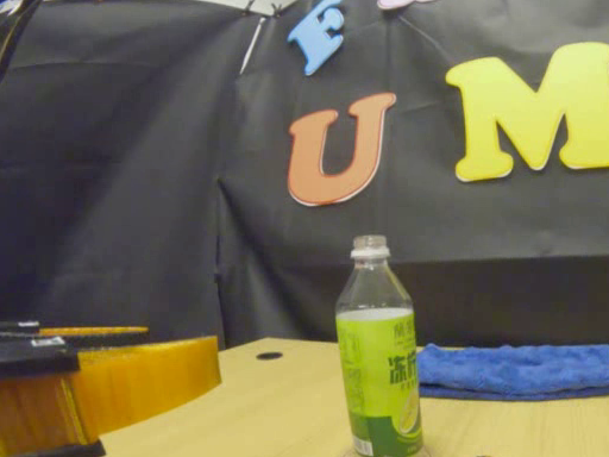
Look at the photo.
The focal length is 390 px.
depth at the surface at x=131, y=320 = 95 cm
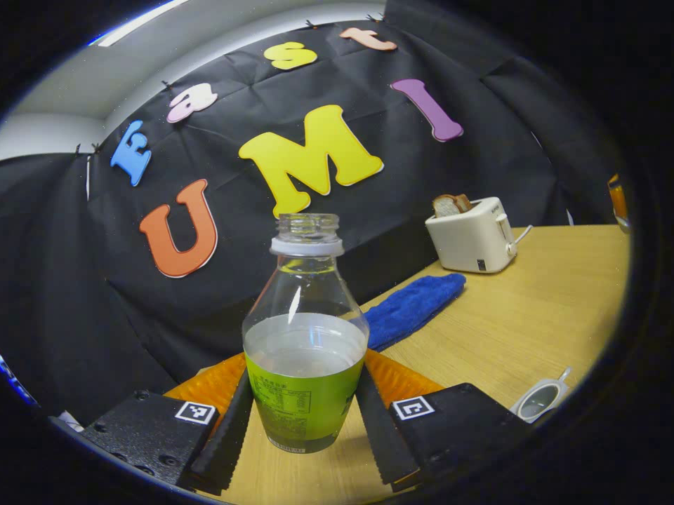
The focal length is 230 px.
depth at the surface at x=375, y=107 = 55 cm
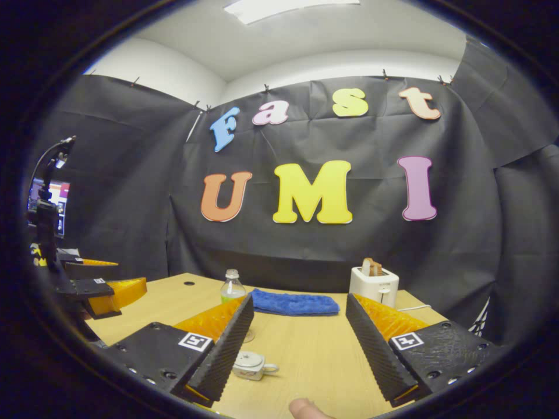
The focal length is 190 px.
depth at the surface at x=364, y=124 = 76 cm
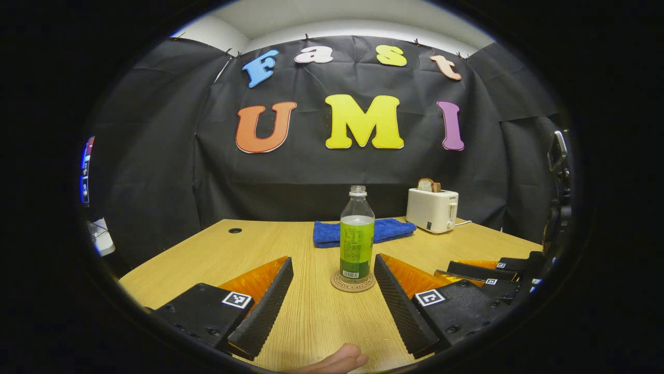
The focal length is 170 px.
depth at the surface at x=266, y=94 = 64 cm
